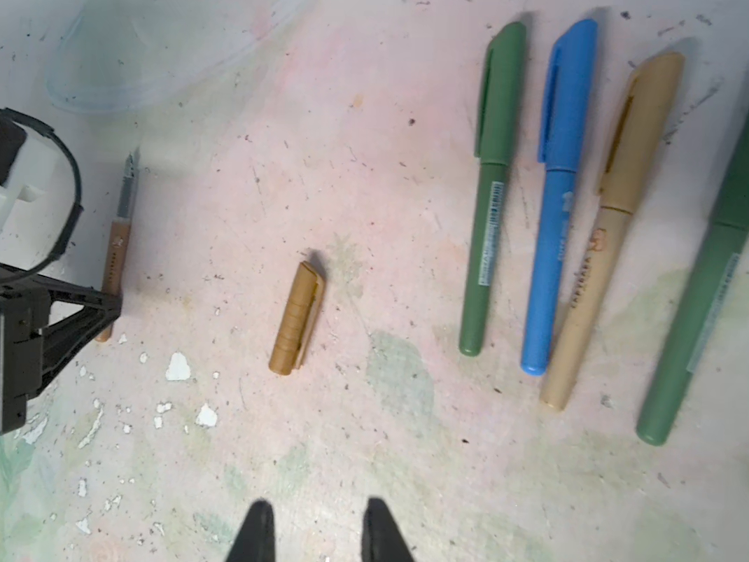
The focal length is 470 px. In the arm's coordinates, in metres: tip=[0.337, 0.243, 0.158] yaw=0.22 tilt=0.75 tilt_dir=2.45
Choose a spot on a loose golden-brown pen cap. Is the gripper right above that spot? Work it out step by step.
Loose golden-brown pen cap: at (295, 320)
Where the gripper would land: (463, 399)
Gap right in the picture ≈ -0.084 m
Gap up in the picture ≈ 0.032 m
Picture right, in the arm's axes = (cos(yaw), sin(yaw)) = (cos(0.22), sin(0.22)) = (0.976, 0.218)
Picture up, in the arm's axes = (-sin(yaw), cos(yaw)) = (-0.218, 0.976)
Move = gap right × picture right + gap up × picture up = -0.084 × (0.976, 0.218) + 0.032 × (-0.218, 0.976) = (-0.089, 0.013) m
Goal = tip + move = (0.337, 0.243) + (-0.089, 0.013) = (0.248, 0.256) m
Length of the move = √((-0.089)² + 0.013²) = 0.090 m
Lined up (within 0.02 m)? 0.090 ≥ 0.02, so no
